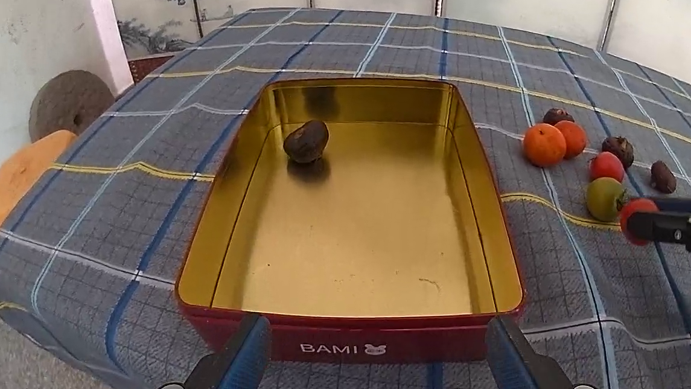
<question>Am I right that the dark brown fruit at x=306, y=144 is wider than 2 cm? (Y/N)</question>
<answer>Y.</answer>
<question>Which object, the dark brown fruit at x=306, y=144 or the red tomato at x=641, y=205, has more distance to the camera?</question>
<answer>dark brown fruit</answer>
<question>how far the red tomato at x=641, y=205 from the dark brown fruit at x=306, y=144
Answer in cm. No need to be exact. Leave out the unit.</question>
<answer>26</answer>
